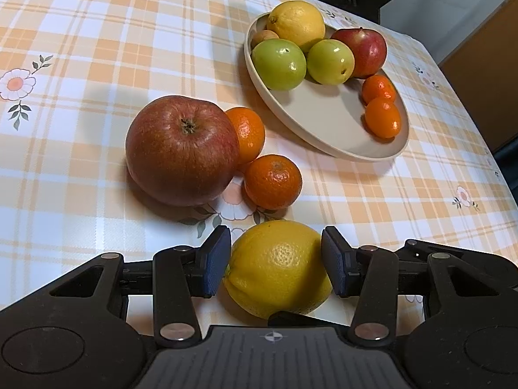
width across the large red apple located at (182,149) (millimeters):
63
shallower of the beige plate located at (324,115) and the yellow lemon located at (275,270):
yellow lemon
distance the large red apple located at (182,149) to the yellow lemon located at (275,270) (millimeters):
74
